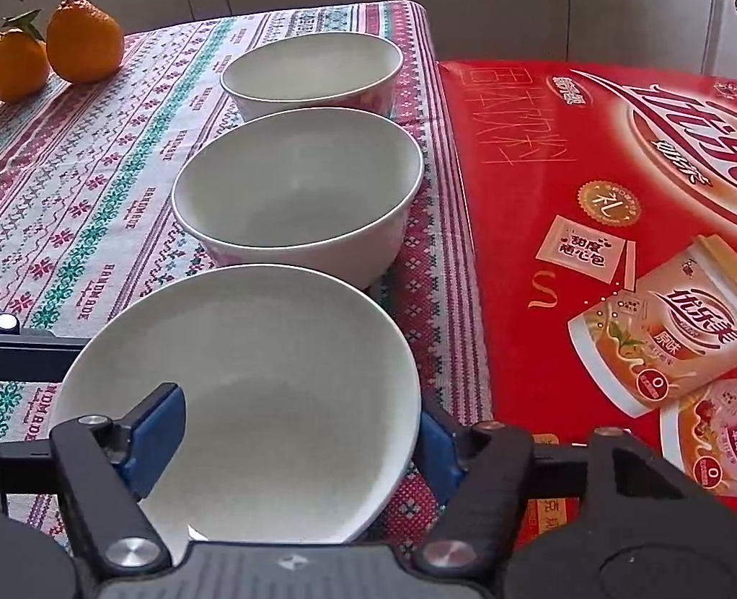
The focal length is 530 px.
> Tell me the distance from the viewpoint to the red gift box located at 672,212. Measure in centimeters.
Approximately 28 cm.
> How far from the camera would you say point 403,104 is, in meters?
Approximately 0.36 m.
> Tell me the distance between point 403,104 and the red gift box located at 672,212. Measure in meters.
Approximately 0.20 m.
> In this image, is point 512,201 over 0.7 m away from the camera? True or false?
False.
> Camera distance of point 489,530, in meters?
Approximately 0.07 m.
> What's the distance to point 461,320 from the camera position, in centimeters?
Approximately 23 cm.
